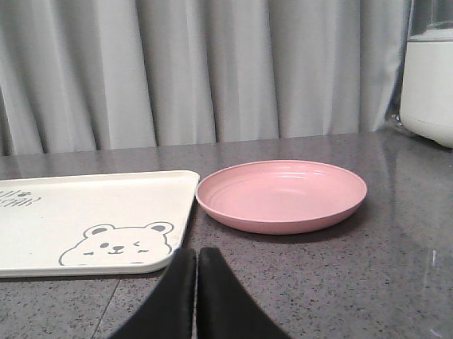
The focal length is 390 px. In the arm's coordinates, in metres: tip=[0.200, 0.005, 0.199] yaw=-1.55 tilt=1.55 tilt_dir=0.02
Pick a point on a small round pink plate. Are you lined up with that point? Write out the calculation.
Small round pink plate: pixel (267, 196)
Spot straight below the gripper: below the image
Offset right in the image ≈ 0.081 m
Offset up in the image ≈ 0.356 m
Image right, in the arm's axes = (cos(yaw), sin(yaw)) = (cos(-1.55), sin(-1.55)) = (0.021, -1.000)
Image up, in the arm's axes = (-sin(yaw), cos(yaw)) = (1.000, 0.021)
Move = offset right · image right + offset up · image up = 0.081 · (0.021, -1.000) + 0.356 · (1.000, 0.021) = (0.358, -0.074) m
Target = tip + move = (0.200, 0.005) + (0.358, -0.074) = (0.558, -0.069) m
Distance to move = √(0.358² + (-0.074)²) = 0.366 m
Lined up (within 0.02 m)? 0.366 ≥ 0.02, so no
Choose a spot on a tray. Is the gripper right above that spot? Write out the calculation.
Tray: pixel (111, 223)
Spot straight below the gripper: below the image
Offset right in the image ≈ -0.113 m
Offset up in the image ≈ 0.321 m
Image right, in the arm's axes = (cos(yaw), sin(yaw)) = (cos(-1.55), sin(-1.55)) = (0.021, -1.000)
Image up, in the arm's axes = (-sin(yaw), cos(yaw)) = (1.000, 0.021)
Move = offset right · image right + offset up · image up = -0.113 · (0.021, -1.000) + 0.321 · (1.000, 0.021) = (0.319, 0.120) m
Target = tip + move = (0.200, 0.005) + (0.319, 0.120) = (0.519, 0.125) m
Distance to move = √(0.319² + 0.120²) = 0.341 m
Lined up (within 0.02 m)? 0.341 ≥ 0.02, so no
